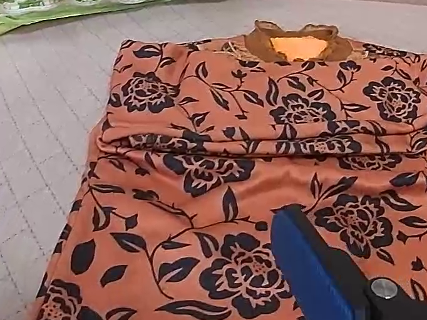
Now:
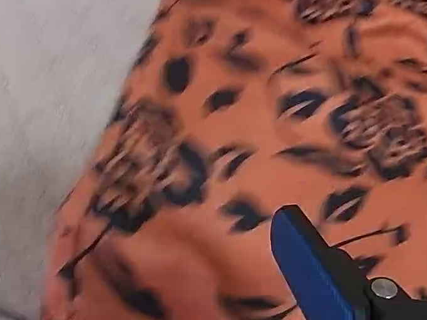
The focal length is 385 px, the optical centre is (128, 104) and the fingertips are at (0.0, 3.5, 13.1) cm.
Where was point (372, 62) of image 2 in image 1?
[248, 218]
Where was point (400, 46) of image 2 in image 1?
[279, 195]
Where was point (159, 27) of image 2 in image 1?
[73, 217]
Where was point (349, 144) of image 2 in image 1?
[219, 294]
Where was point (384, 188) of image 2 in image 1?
out of view
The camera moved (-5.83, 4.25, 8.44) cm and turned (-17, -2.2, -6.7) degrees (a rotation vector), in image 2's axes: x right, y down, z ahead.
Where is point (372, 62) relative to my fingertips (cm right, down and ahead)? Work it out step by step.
Same point in image 1: (248, 218)
Lens distortion: too large to triangulate
Estimated depth: about 21.3 cm
Right of the camera: about 15.8 cm
Down from the camera: about -2.7 cm
From the fingertips = (right, down, depth) - fingertips = (15.8, -2.7, 21.3) - (0.0, 3.5, 13.1) = (15.8, -6.2, 8.2) cm
Would the fingertips close on that exact spot? no
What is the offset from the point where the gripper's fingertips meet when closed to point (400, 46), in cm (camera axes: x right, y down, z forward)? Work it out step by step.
Same point in image 1: (279, 195)
Lens distortion: too large to triangulate
Estimated depth: about 21.6 cm
Right of the camera: about 18.8 cm
Down from the camera: about -4.1 cm
From the fingertips = (right, down, depth) - fingertips = (18.8, -4.1, 21.6) - (0.0, 3.5, 13.1) = (18.8, -7.6, 8.5) cm
Would the fingertips close on that exact spot? no
